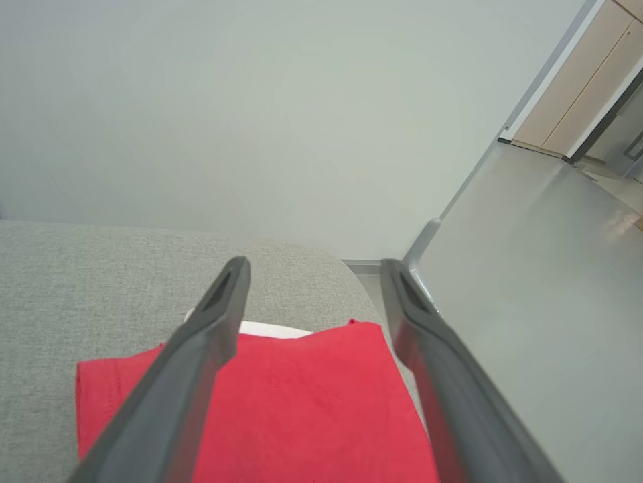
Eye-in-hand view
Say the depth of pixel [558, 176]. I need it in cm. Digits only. 311.7
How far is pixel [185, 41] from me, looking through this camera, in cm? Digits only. 45.3
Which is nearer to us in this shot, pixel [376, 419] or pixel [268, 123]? pixel [376, 419]
